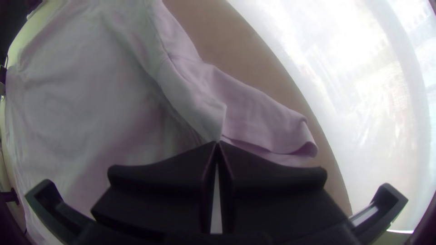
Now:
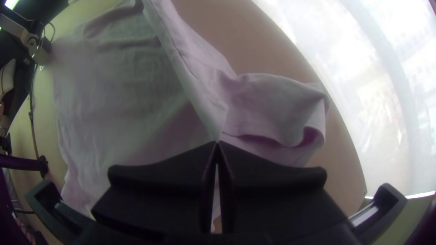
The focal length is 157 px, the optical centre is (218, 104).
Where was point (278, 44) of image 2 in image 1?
[239, 55]
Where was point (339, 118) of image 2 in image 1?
[336, 176]
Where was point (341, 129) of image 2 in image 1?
[335, 192]
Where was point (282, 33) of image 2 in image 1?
[251, 32]
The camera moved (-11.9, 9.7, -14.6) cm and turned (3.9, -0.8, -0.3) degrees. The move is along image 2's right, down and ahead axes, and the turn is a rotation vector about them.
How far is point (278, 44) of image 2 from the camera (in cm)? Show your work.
Same point in image 1: (239, 55)
Lens distortion: too large to triangulate
Estimated depth ≈ 35.3 cm
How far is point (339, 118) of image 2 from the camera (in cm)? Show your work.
Same point in image 1: (336, 176)
Lens distortion: too large to triangulate
Estimated depth ≈ 32.0 cm
